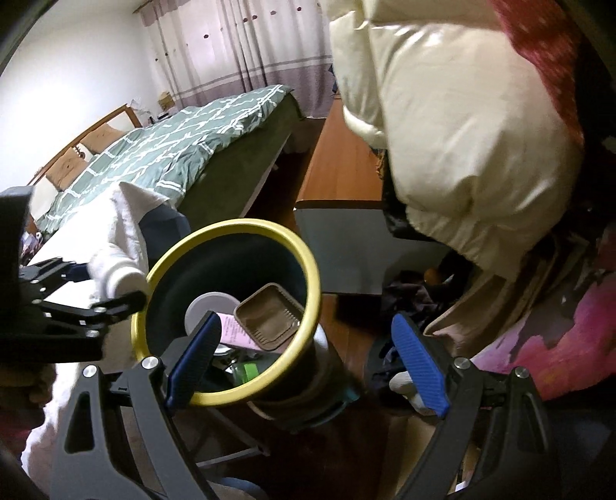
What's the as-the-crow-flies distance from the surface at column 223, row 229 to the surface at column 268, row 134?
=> ~129.0 cm
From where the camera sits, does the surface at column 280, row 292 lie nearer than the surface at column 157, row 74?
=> yes
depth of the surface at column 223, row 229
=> ~31.5 cm
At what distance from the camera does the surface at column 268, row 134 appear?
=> ~137.9 cm
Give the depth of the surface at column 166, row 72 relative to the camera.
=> ~215.5 cm
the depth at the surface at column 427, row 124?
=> ~8.4 cm
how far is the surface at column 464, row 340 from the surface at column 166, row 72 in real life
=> ~386.5 cm
